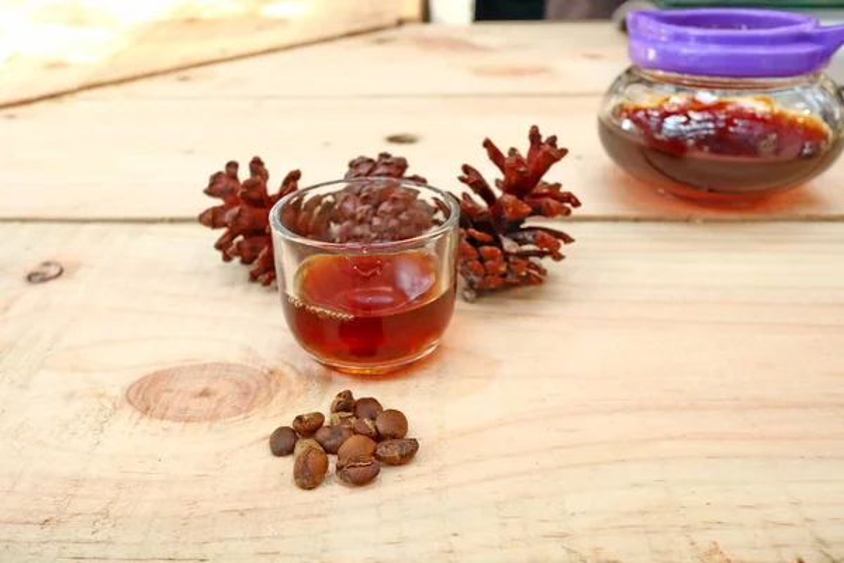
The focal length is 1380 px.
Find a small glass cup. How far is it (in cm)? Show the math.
Pixel: (367, 270)
Edge pixels: (360, 178), (374, 373)
Size in the image = √((374 − 360)² + (373 − 178)²) = 196 px
Physical size ≈ 6.0 cm
Depth = focal length × physical size / size in the image = 1380 × 6.0 / 196 = 42.2 cm
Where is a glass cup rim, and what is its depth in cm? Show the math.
Pixel: (370, 245)
Edge pixels: (270, 223), (459, 216)
Size in the image = √((459 − 270)² + (223 − 216)²) = 189 px
Physical size ≈ 6.0 cm
Depth = focal length × physical size / size in the image = 1380 × 6.0 / 189 = 43.8 cm
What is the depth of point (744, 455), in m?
0.38
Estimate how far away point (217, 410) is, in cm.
40.6
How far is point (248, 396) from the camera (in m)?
0.41
